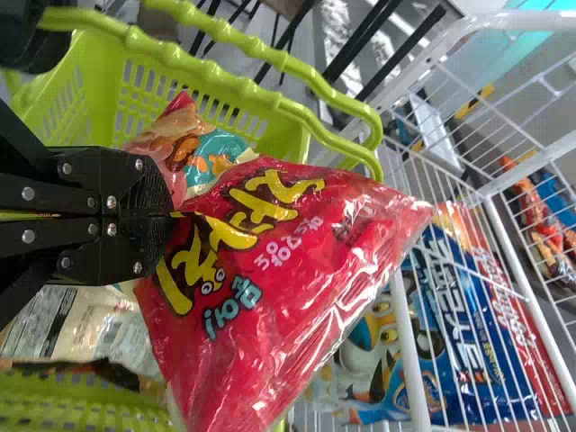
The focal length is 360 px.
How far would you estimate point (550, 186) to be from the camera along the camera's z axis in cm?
141.6

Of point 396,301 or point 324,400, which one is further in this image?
point 324,400

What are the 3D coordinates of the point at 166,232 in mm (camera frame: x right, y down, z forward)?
(-54, 8, 153)

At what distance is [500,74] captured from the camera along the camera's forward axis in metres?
2.020

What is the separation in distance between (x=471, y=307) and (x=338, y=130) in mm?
2111

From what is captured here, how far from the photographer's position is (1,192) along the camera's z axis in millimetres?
88

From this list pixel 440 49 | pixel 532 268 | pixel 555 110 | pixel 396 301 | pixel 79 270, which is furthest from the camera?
pixel 555 110

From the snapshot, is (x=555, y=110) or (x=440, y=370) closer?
(x=440, y=370)

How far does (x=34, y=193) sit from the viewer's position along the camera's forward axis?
0.096m

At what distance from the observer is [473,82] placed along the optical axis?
220.3 centimetres

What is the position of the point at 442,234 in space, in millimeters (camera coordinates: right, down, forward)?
(198, 27, 467)

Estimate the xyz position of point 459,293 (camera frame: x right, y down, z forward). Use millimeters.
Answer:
(202, 97, 426)

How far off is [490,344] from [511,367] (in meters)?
0.030

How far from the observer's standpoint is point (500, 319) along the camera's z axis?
0.418 metres

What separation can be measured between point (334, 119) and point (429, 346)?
7.237 feet

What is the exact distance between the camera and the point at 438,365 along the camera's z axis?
1.301ft

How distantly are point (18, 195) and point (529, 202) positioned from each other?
52.55 inches

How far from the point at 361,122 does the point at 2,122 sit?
0.402m

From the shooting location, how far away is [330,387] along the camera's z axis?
46.4 centimetres

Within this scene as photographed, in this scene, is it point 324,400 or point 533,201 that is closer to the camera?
point 324,400

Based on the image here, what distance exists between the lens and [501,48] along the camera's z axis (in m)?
2.038

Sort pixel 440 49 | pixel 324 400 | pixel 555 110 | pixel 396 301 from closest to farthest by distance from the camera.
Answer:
pixel 396 301, pixel 440 49, pixel 324 400, pixel 555 110

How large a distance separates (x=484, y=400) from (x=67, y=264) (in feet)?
1.380
